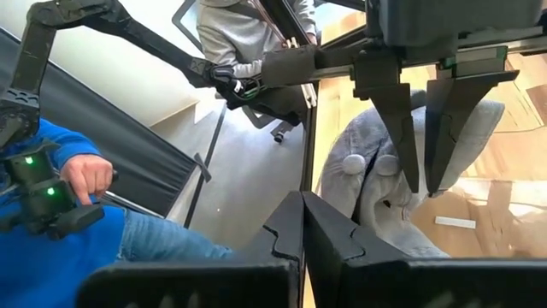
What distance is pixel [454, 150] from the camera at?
It's roughly 0.17 m from the lens.

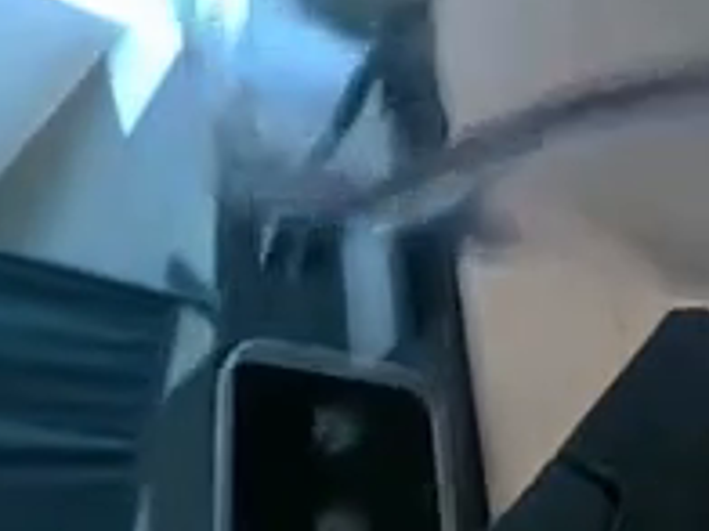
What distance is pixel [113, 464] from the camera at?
It's roughly 2.32 m from the lens.

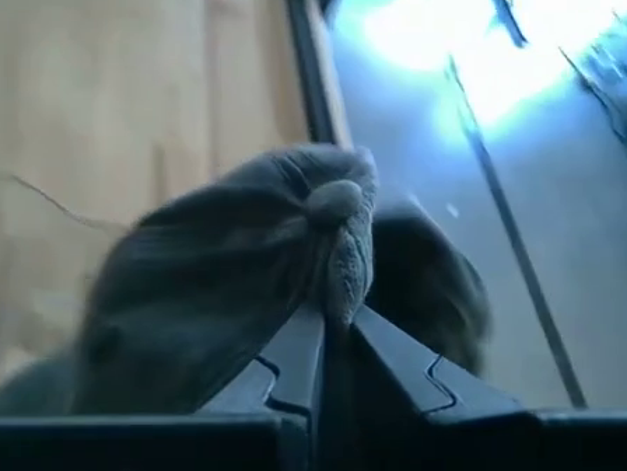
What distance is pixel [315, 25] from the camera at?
It's roughly 0.53 m from the lens.

